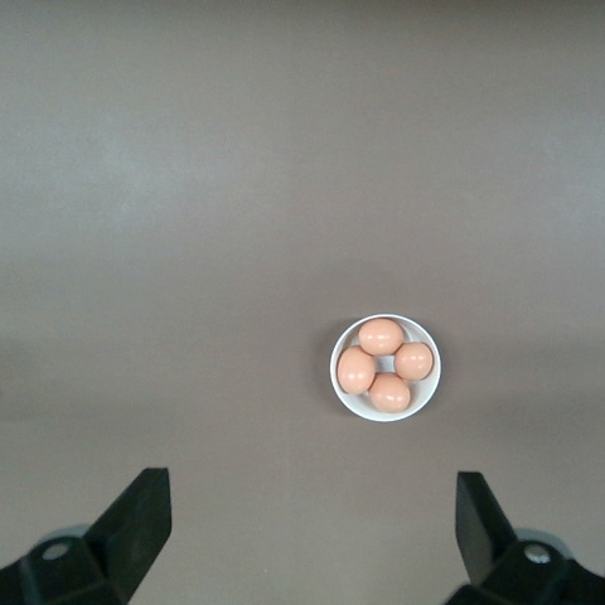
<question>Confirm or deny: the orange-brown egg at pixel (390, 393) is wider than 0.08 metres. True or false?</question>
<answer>false</answer>
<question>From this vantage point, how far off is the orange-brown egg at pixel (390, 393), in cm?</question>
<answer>53.7 centimetres</answer>
